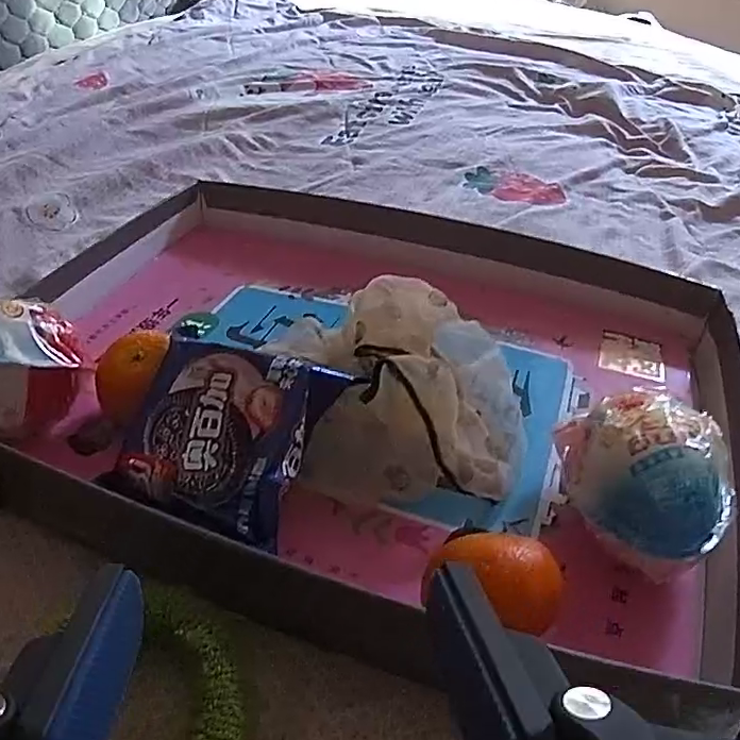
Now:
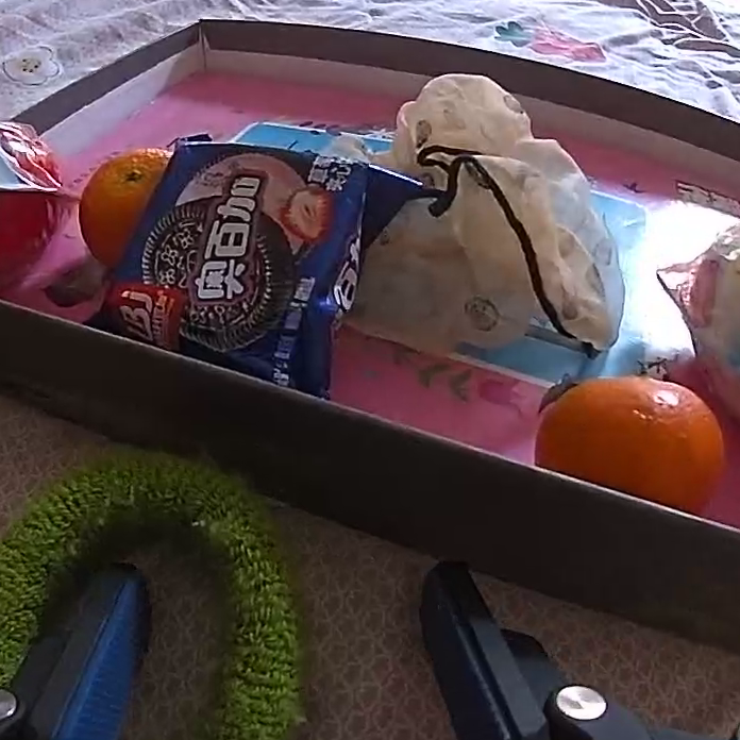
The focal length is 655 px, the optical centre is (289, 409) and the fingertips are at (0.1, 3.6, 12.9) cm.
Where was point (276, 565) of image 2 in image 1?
[230, 661]
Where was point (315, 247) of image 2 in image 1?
[268, 433]
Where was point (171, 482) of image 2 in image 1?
[161, 602]
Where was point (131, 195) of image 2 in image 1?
[135, 373]
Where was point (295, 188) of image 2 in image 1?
[256, 385]
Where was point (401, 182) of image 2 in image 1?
[336, 378]
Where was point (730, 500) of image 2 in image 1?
[591, 619]
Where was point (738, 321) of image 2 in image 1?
[597, 482]
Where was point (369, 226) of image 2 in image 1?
[312, 413]
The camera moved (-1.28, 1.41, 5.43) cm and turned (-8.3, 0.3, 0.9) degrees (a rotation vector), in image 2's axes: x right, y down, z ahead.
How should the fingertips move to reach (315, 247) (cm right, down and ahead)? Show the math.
In image 1: (268, 433)
Lens distortion: small
Corrected for the turn = (268, 433) rotated by (8.3, -0.3, -0.9) degrees = (264, 338)
Parallax in y = 338 − 247 = 91 px
Pixels from centre = 338 − 409 = -71 px
Depth = (focal length × move down − pixels from centre × move ahead) ÷ parallax = (655 × 1.41 − (-71) × 5.43) ÷ 91 = (923.55 − (-385.53)) ÷ 91 = 1309.08 ÷ 91 = 14.4 cm
Right of the camera = (x − centre x) × depth ÷ focal length = (315 − 289) × 14.4 ÷ 655 = 0.6 cm
Down from the camera = (y − centre y) × depth ÷ focal length = (247 − 409) × 14.4 ÷ 655 = -3.6 cm
Offset = (right, down, depth) − fingertips = (0.6, -3.6, 14.4) − (0.1, 3.6, 12.9) = (0.5, -7.2, 1.5) cm
Between the fingers? no
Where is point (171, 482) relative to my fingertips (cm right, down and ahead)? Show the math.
In image 1: (161, 602)
Lens distortion: too large to triangulate
Depth ≈ 11.7 cm
Right of the camera = (x − centre x) × depth ÷ focal length = (171 − 289) × 11.7 ÷ 655 = -2.1 cm
Down from the camera = (y − centre y) × depth ÷ focal length = (482 − 409) × 11.7 ÷ 655 = 1.3 cm
Offset = (right, down, depth) − fingertips = (-2.1, 1.3, 11.7) − (0.1, 3.6, 12.9) = (-2.2, -2.3, -1.2) cm
Between the fingers? no
